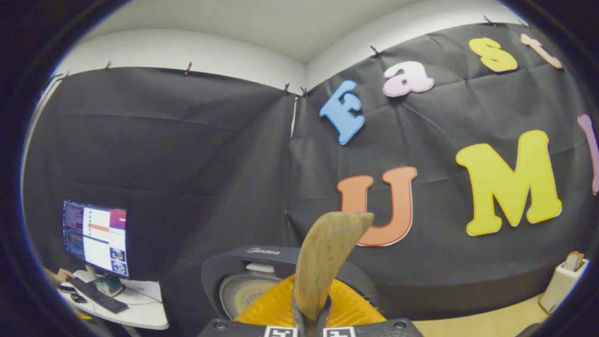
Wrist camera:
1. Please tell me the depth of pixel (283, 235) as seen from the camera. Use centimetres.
approximately 100.3 centimetres
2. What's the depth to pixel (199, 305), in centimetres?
approximately 63.4 centimetres
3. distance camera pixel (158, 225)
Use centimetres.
approximately 76.4 centimetres
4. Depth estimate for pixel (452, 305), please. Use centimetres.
approximately 35.7 centimetres
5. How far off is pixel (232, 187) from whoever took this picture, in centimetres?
approximately 98.3 centimetres
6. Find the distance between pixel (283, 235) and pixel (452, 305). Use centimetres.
approximately 87.5 centimetres
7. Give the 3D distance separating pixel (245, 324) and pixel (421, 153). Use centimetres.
approximately 76.2 centimetres
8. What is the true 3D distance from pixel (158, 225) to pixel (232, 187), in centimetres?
approximately 44.4 centimetres
